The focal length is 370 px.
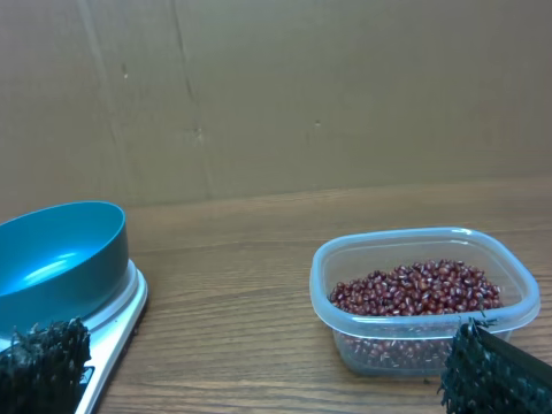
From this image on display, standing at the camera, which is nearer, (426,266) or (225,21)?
(426,266)

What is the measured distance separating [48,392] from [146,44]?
0.57m

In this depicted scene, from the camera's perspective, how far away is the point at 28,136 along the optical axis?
0.62m

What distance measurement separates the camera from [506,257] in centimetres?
29.2

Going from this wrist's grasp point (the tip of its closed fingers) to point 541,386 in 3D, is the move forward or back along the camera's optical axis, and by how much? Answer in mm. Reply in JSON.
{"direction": "back", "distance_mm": 29}

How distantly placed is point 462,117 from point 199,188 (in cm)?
43.5

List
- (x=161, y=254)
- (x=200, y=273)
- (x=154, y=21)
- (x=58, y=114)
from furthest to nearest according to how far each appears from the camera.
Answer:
(x=58, y=114) → (x=154, y=21) → (x=161, y=254) → (x=200, y=273)

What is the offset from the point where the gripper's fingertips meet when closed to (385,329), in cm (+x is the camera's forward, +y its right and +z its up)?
(15.1, 7.3, -4.6)

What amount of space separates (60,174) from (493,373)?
0.72 meters

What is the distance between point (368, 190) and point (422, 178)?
9.2 centimetres

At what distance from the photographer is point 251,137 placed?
0.60m

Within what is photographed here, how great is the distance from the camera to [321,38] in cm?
53.3

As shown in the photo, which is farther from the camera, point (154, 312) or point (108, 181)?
point (108, 181)

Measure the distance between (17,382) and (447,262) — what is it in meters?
0.33

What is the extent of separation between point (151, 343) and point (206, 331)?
5.3cm

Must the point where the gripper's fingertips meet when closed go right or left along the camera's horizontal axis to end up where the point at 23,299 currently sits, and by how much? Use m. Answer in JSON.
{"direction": "left", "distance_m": 0.193}

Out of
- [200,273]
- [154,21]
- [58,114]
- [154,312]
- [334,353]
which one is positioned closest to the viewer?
[334,353]

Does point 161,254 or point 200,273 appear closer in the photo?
point 200,273

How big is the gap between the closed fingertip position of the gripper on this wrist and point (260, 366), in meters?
0.24

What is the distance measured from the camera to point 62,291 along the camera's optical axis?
30.0cm

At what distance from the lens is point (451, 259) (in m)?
0.34

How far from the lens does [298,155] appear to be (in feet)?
2.00

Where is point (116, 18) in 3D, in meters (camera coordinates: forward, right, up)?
(0.539, -0.233, 0.276)

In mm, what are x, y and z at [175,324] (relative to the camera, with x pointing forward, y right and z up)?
(375, -101, -119)

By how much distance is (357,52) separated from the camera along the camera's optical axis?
0.54m

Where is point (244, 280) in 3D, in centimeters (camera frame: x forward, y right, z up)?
(43.0, -3.6, -8.4)

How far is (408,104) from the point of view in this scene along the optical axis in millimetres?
563
